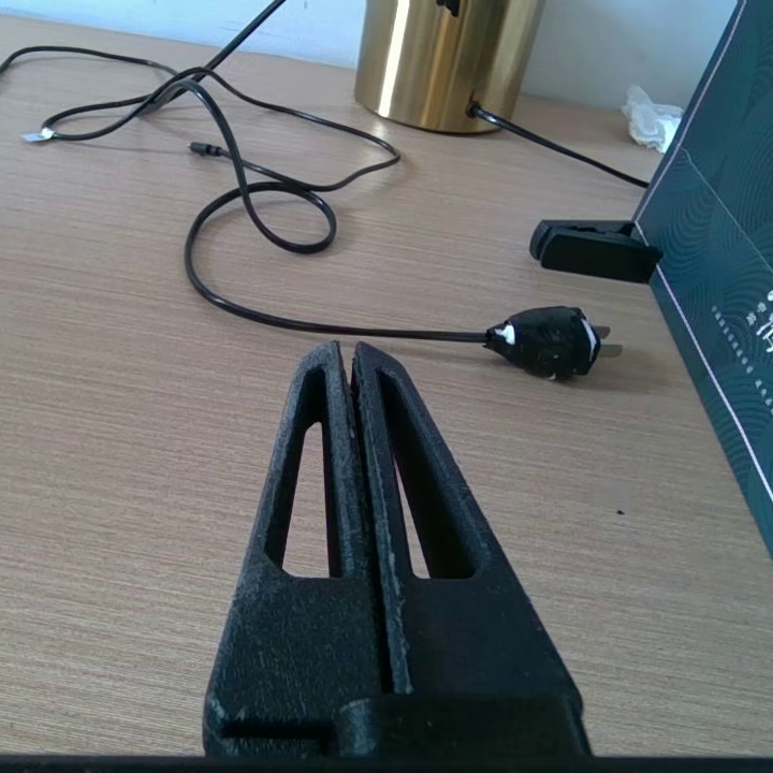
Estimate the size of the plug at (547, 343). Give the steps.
Physical size ≈ 5.0 cm
Endpoints: (490, 349), (602, 339)
Size in pixels = sqrt((602 - 490)^2 + (349 - 339)^2) = 112 px
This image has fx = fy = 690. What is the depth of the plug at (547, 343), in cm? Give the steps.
Depth = focal length * physical size / size in pixels = 690 * 5.0 / 112 = 30.8 cm
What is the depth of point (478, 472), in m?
0.266
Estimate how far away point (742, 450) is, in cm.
27.9
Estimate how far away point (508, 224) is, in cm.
42.3
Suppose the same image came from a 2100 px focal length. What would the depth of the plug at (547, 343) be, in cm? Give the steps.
Depth = focal length * physical size / size in pixels = 2100 * 5.0 / 112 = 93.8 cm
